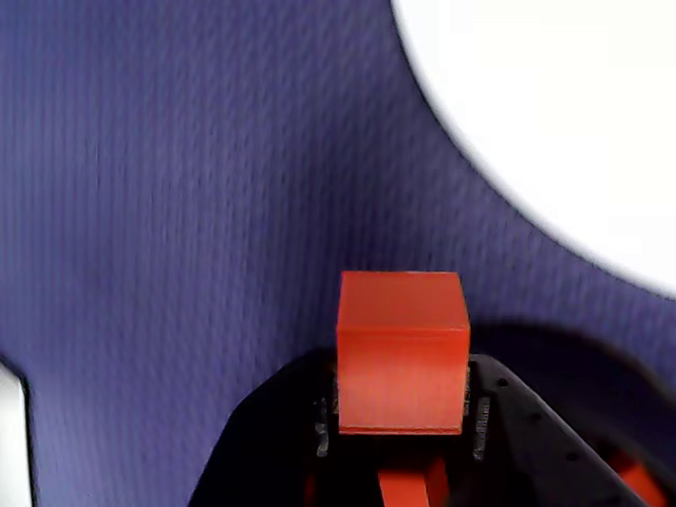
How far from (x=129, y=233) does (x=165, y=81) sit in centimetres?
6.2

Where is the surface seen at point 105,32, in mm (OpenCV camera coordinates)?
(-117, -93, 204)

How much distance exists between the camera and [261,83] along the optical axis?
198 millimetres

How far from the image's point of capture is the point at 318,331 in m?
0.21

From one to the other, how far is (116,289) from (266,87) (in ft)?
0.34

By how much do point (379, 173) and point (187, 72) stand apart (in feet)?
0.28

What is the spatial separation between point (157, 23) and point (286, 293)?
0.12 metres

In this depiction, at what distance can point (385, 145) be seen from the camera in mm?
200

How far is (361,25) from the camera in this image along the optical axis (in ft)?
0.63

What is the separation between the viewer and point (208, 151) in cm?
20.4

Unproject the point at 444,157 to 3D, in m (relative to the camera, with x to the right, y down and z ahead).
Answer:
(0.022, -0.032, 0.198)

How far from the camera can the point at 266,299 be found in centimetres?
21.1

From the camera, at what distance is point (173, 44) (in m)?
0.20

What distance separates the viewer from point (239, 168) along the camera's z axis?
0.667 feet

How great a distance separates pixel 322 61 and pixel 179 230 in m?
0.08

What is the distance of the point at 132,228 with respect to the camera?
211 millimetres

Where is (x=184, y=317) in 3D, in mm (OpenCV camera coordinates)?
(-76, 26, 213)

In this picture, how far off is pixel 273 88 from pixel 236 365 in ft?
0.35
